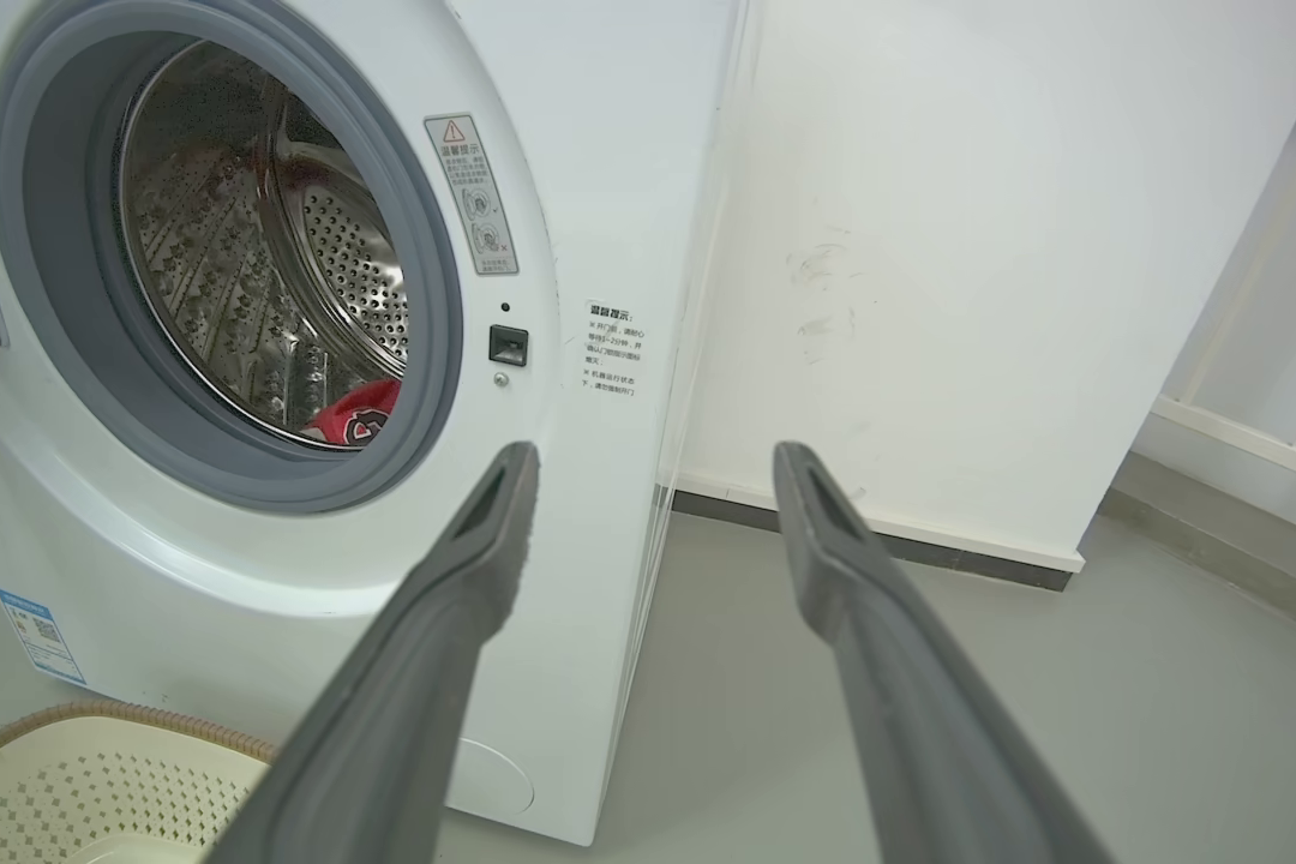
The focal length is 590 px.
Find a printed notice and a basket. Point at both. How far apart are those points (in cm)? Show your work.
Printed notice: pixel (615, 337), depth ~ 30.9 cm
Basket: pixel (113, 781), depth ~ 46.6 cm
Difference in the image plane ~ 54.5 cm
Depth difference = 46.6 - 30.9 = 15.7 cm
Total distance = sqrt(difference in the image plane**2 + depth difference**2) = sqrt(54.5**2 + 15.7**2) = 56.7 cm
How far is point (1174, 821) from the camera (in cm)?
62.4
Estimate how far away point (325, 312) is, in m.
0.778
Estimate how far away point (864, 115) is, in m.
0.755
